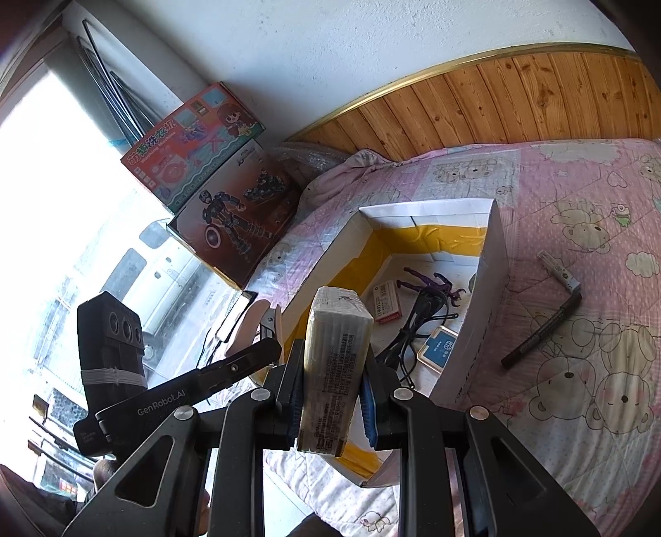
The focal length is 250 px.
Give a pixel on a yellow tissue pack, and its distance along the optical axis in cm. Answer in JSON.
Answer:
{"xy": [335, 364], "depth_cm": 9.4}

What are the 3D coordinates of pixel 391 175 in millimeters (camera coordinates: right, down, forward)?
(174, -299, 670)

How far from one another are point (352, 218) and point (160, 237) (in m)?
4.40

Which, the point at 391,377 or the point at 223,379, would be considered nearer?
the point at 391,377

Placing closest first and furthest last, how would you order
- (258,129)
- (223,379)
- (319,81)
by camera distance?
1. (223,379)
2. (319,81)
3. (258,129)

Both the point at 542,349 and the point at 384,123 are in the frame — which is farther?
the point at 384,123

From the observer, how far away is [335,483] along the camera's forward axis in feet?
0.81

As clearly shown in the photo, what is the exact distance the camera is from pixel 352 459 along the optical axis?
0.635 ft

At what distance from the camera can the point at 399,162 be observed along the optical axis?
69.5 centimetres

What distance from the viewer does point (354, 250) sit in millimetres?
400

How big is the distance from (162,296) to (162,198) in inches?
152.99

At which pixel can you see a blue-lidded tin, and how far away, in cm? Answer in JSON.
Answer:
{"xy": [440, 345], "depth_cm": 24.7}

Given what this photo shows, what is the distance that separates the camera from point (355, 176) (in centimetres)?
74.8

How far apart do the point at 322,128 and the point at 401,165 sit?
28.4 cm

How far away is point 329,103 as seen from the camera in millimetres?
631

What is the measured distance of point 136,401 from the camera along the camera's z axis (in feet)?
0.32

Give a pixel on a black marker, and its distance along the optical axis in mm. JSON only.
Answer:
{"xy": [545, 326], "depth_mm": 206}

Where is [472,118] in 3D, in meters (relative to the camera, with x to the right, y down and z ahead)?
(0.345, -0.394, 0.453)

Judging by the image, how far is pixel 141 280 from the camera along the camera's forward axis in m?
3.42

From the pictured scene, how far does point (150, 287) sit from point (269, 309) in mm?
4560
